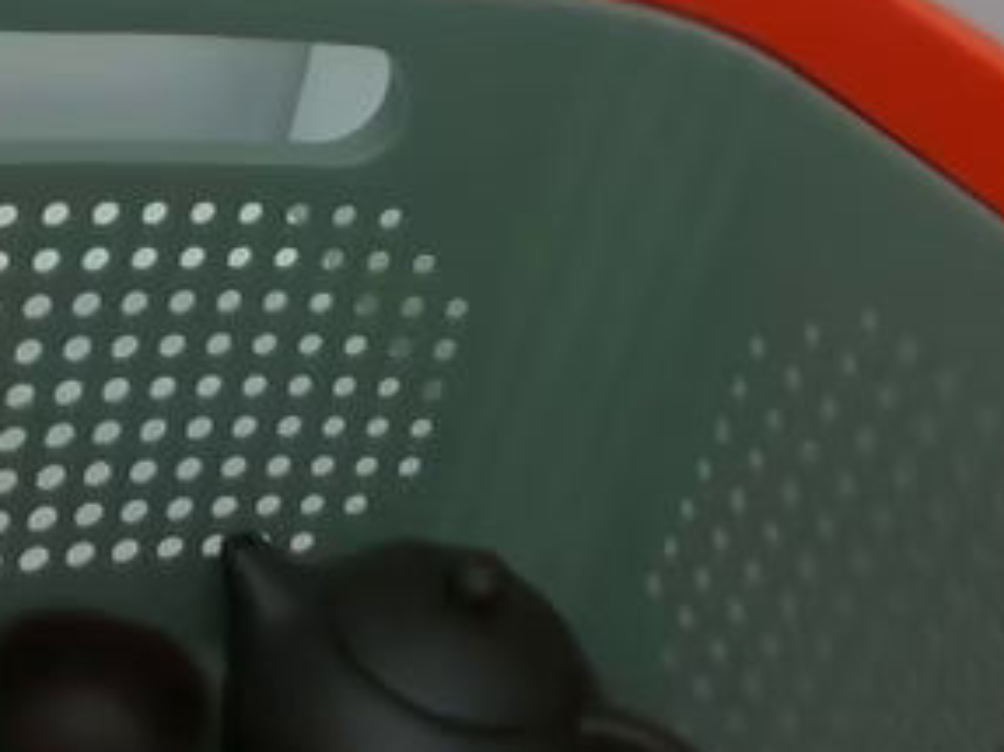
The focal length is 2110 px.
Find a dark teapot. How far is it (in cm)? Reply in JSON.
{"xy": [425, 750], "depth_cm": 39.7}
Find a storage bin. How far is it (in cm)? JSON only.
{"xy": [946, 463], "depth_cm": 37.7}
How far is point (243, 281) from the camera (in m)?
0.415
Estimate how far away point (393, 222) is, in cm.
42.2
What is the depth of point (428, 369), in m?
0.442
